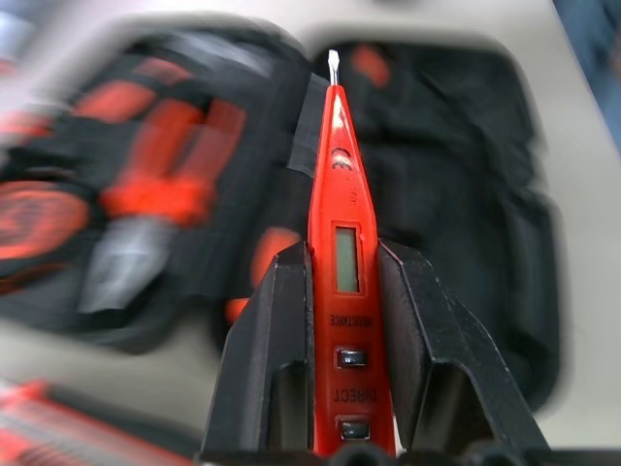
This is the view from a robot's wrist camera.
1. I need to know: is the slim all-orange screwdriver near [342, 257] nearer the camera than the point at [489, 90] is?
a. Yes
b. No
a
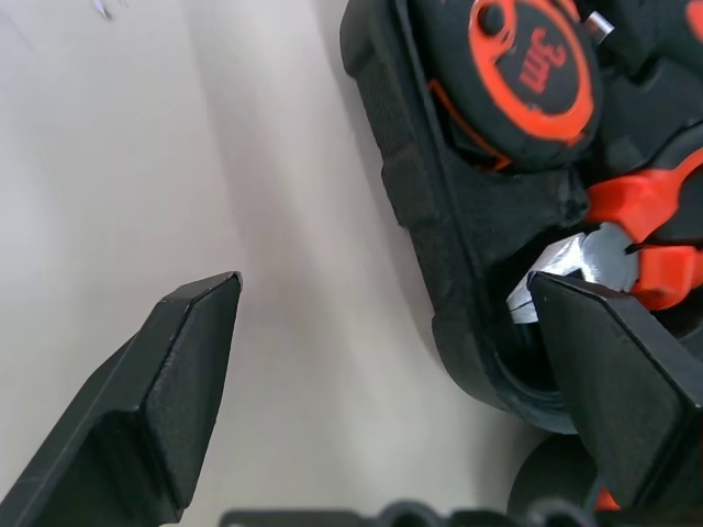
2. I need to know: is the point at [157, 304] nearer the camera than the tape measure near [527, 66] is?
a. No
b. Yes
b
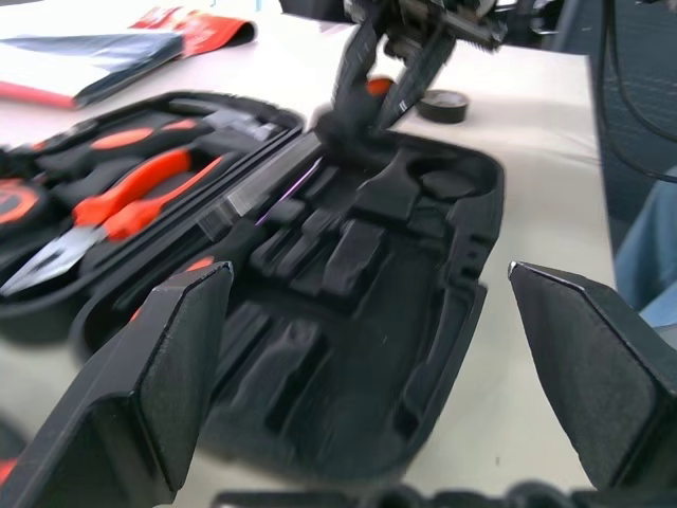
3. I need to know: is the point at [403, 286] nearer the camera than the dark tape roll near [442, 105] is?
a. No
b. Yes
b
